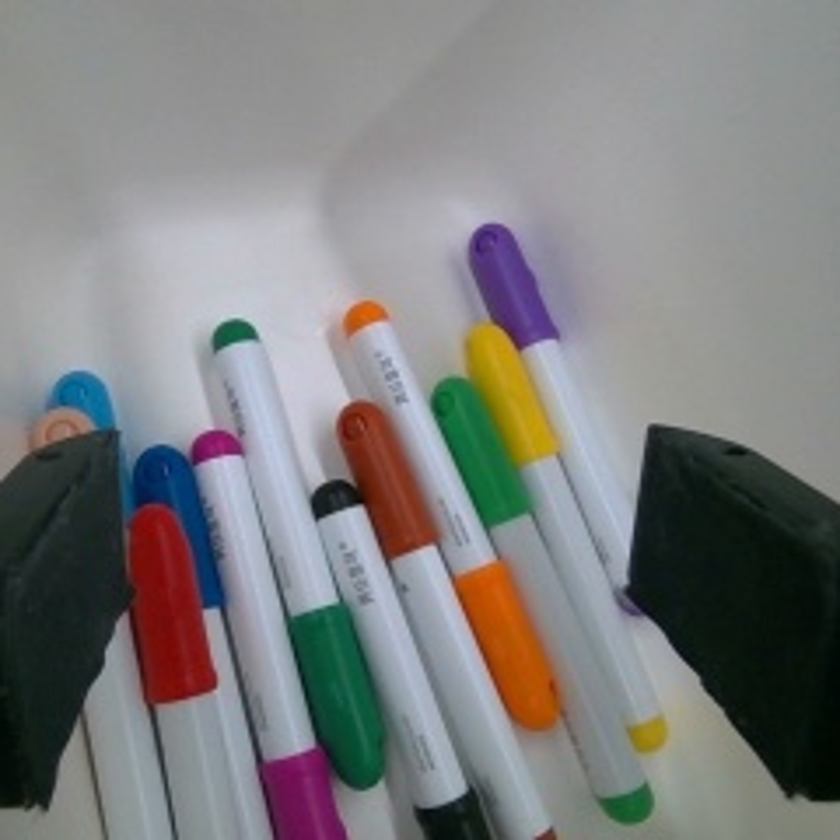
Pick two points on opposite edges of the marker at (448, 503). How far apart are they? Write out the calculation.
Real span ≈ 13.3 cm
Endpoints: (361, 303), (545, 726)
Span in pixels = √((545 − 361)² + (726 − 303)²) = 461 px
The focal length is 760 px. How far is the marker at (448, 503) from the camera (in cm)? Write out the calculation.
Depth = focal length × real span / span in pixels = 760 × 13.3 / 461 = 21.9 cm
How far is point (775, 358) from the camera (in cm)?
17.9
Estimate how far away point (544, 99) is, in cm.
20.2
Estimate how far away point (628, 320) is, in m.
0.22
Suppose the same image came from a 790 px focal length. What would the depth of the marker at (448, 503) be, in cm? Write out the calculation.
Depth = focal length × real span / span in pixels = 790 × 13.3 / 461 = 22.8 cm
